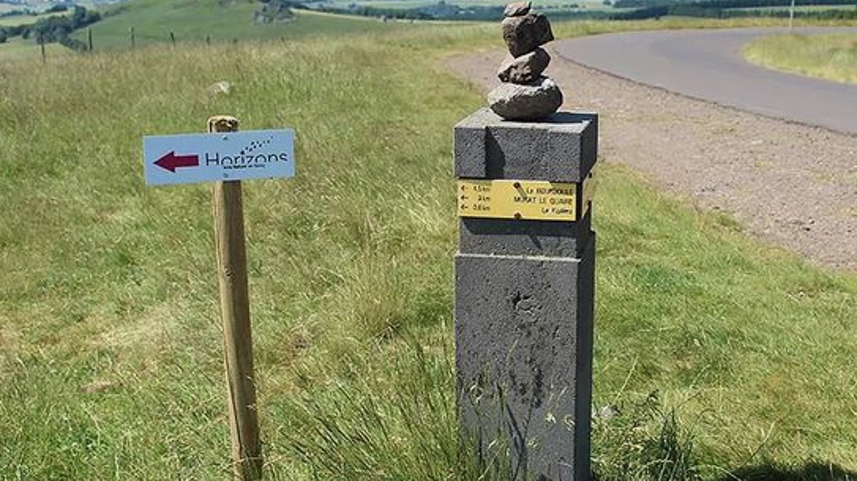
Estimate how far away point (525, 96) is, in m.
3.520
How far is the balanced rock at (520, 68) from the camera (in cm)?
359.6
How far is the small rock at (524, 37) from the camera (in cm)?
373.8
